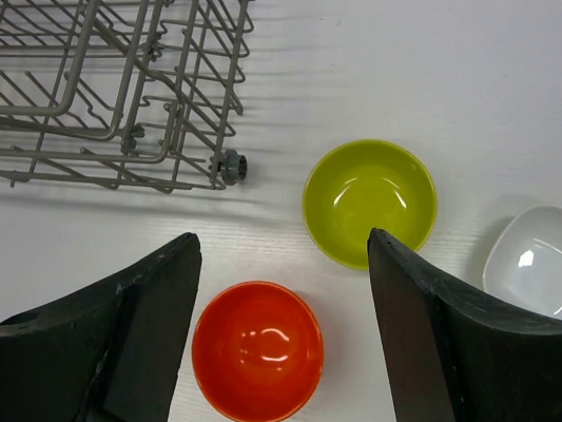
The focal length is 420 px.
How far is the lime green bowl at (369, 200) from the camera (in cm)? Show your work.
Physical size: about 11.4 cm
Opposite edges: (306, 226), (430, 178)
Apparent size = sqrt((430 - 306)^2 + (226 - 178)^2) = 133 px
Depth = focal length * physical size / apparent size = 420 * 11.4 / 133 = 36.0 cm
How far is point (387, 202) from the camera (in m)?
0.39
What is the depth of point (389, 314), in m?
0.12
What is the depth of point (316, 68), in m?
0.45
